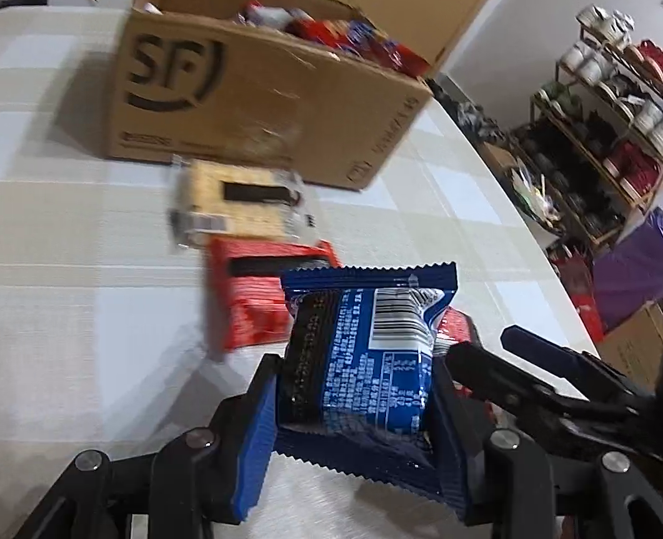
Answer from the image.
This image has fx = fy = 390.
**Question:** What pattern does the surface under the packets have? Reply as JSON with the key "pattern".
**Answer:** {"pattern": "checked"}

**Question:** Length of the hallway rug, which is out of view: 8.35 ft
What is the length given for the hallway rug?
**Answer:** 8.35 ft

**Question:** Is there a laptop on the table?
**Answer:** No, there is no laptop on the table.

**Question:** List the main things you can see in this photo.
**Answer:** Cardboard boxes, snack packets, gripper, table, shoe rack with shoes

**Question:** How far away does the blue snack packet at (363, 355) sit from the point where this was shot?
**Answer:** 4.4 in.

